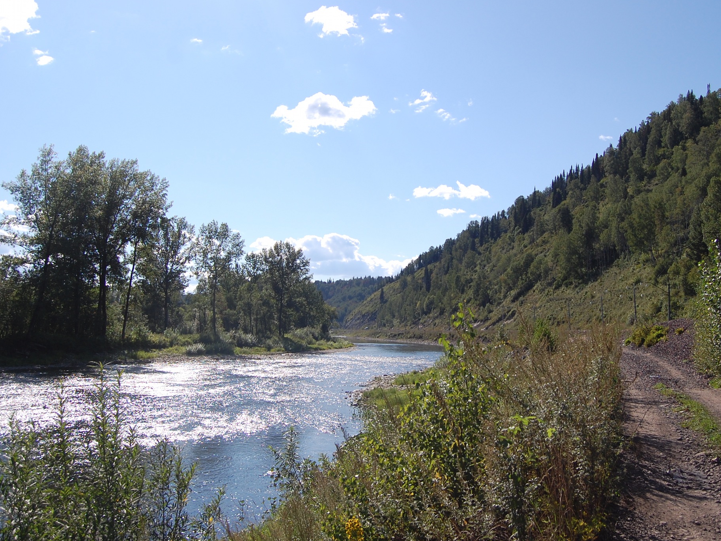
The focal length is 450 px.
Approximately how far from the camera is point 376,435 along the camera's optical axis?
7.41 metres

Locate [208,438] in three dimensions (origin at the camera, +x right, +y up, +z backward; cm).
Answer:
(-573, -631, -1698)

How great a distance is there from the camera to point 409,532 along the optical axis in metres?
4.99

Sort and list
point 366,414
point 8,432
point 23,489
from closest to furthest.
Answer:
point 23,489
point 366,414
point 8,432

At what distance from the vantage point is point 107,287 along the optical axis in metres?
44.3

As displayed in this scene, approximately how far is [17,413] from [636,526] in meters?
20.7

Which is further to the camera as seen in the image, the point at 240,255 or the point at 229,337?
the point at 240,255

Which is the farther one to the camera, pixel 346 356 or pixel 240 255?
pixel 240 255

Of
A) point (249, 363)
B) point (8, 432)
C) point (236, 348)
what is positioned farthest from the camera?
point (236, 348)

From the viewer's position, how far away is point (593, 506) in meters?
4.85

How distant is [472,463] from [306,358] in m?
50.7

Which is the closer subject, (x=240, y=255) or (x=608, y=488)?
(x=608, y=488)

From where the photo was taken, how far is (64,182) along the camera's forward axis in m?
36.1

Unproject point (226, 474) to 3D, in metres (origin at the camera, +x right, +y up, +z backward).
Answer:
(-3.98, -6.08, -13.45)

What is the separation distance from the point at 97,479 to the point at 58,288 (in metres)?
37.6

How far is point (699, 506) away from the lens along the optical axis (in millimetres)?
5313

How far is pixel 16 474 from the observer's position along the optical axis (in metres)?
4.60

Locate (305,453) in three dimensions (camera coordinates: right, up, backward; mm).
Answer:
(-1843, -6071, -14998)

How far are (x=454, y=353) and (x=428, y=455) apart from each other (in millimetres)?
1484

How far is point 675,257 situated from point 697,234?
463 cm

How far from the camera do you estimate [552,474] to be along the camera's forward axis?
4705 millimetres

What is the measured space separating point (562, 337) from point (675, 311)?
4002 cm

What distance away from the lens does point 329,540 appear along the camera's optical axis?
5.53 metres
